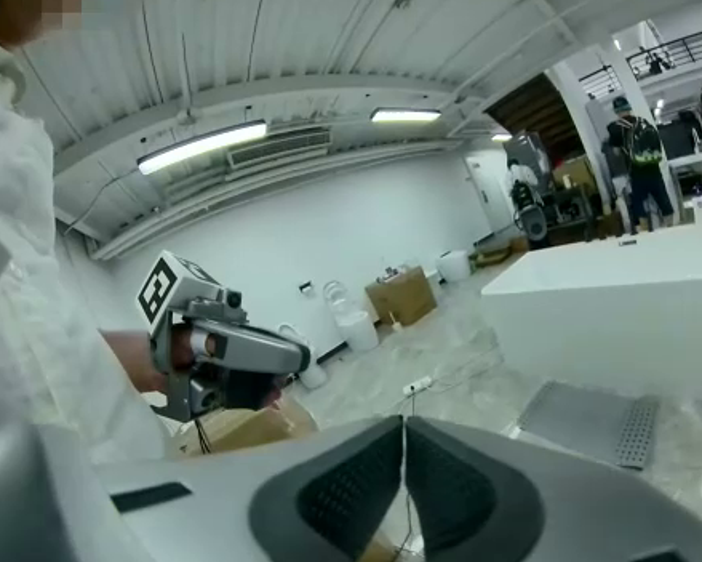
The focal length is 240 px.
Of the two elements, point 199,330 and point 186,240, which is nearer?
point 199,330

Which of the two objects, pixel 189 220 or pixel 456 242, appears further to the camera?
pixel 456 242

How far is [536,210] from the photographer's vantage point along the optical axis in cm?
247.1

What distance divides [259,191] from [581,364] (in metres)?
3.887

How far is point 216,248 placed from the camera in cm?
319.8

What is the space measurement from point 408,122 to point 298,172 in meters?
1.979

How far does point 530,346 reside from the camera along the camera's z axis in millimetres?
1061

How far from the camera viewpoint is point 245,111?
2.205 metres

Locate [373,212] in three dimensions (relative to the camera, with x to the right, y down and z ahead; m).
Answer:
(0.353, -1.167, 4.041)

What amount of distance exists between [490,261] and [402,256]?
1704 mm

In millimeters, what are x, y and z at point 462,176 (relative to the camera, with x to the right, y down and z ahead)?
(2469, -2456, 4948)

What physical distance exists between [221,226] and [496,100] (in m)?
4.628

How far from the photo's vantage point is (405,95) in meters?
2.853

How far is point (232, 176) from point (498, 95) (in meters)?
4.039

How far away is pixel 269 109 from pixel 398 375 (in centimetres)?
297.6

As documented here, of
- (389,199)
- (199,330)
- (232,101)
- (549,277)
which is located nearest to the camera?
(199,330)

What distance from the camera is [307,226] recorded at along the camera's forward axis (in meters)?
3.638

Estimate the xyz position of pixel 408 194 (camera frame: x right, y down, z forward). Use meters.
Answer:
(1.030, -1.639, 4.339)

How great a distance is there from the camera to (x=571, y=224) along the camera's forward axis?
98.38 inches

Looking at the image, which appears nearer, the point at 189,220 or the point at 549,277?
the point at 549,277

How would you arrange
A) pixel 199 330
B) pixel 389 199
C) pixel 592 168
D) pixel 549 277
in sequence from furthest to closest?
pixel 389 199 → pixel 592 168 → pixel 549 277 → pixel 199 330

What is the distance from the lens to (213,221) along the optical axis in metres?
3.212

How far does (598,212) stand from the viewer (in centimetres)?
223.8
